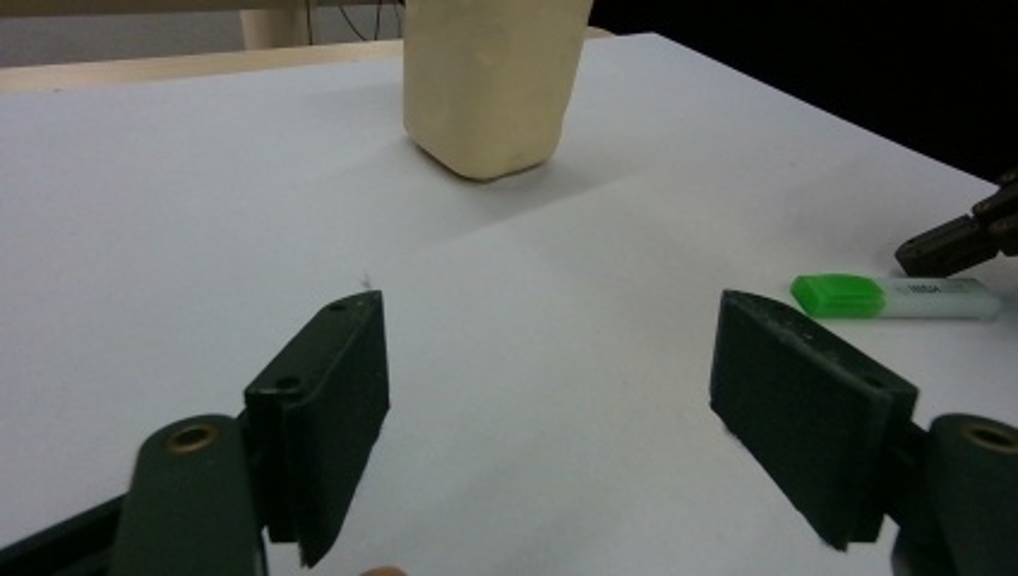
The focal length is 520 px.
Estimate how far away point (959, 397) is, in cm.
24.8
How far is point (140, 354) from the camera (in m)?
0.195
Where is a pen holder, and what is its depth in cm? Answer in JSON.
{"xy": [488, 49], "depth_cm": 25.9}
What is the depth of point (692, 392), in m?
0.224
